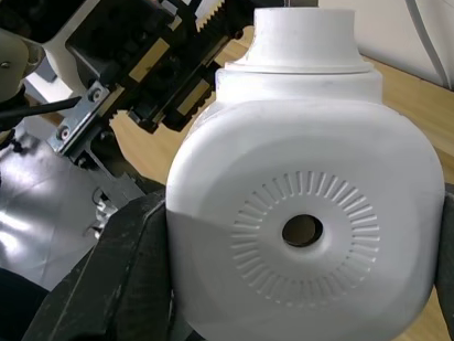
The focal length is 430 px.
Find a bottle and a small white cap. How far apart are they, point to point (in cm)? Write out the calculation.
Bottle: pixel (304, 189), depth ≈ 8.5 cm
Small white cap: pixel (298, 40), depth ≈ 8.5 cm
Gap in the image plane ≈ 2.9 cm
Depth gap = 8.5 − 8.5 = 0.0 cm
Total distance = √(gap in the image plane² + depth gap²) = √(2.9² + 0.0²) = 2.9 cm
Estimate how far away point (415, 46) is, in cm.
38.2
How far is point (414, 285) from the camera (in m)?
0.089
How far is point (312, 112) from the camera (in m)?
0.082
